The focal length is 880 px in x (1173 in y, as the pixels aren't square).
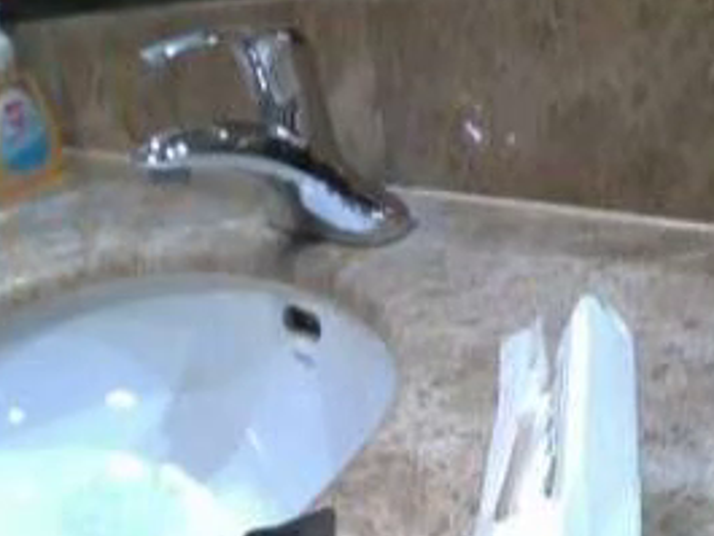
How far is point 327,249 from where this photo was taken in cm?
63.3

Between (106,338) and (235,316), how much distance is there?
0.103 m

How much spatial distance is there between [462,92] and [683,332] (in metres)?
0.260

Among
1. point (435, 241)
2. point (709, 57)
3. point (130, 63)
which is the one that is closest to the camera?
point (709, 57)

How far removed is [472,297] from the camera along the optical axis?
1.647ft

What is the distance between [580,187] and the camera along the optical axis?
0.554 meters

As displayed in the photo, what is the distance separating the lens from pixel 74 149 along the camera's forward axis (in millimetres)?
1175

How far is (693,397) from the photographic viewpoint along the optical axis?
35.6 centimetres

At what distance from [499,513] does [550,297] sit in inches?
8.79

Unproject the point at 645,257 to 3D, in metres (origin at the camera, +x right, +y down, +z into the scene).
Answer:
(0.162, -0.004, 0.477)

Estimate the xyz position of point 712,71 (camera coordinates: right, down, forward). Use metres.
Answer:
(0.197, -0.082, 0.463)

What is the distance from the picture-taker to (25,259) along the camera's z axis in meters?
0.816

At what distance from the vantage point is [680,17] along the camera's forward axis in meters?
0.470

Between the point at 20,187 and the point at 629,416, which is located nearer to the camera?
the point at 629,416

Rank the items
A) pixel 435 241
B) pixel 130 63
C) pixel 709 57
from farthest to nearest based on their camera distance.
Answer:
pixel 130 63, pixel 435 241, pixel 709 57

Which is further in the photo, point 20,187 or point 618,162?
point 20,187

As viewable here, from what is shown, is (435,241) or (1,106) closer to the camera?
(435,241)

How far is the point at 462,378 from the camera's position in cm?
42.6

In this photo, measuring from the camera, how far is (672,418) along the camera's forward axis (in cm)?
34.8

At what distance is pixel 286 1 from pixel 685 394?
49.3 centimetres

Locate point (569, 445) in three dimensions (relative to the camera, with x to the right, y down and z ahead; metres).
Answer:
(0.065, 0.041, 0.263)

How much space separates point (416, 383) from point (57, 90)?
875 mm

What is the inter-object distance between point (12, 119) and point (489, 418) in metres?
0.822
